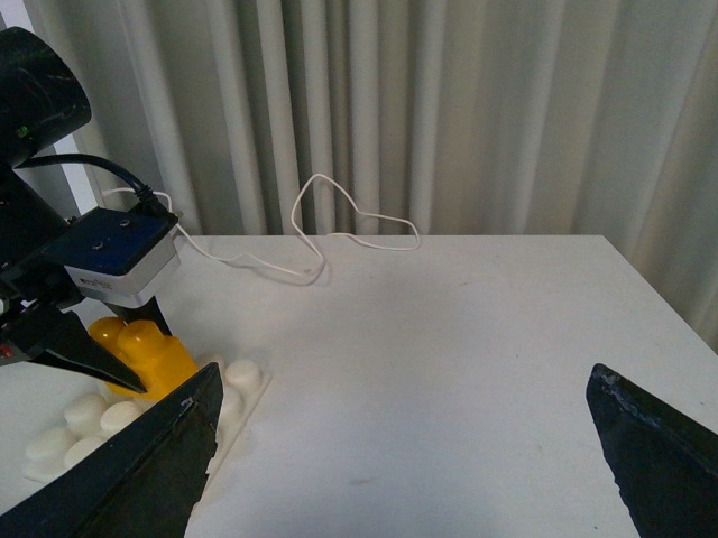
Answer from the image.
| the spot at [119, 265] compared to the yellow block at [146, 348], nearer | spot at [119, 265] |
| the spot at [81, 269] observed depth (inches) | 9 |
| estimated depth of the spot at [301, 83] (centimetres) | 54 |
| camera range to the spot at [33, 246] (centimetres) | 23 |
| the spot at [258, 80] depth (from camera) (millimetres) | 547 |
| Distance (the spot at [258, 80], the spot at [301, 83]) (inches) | 2 |
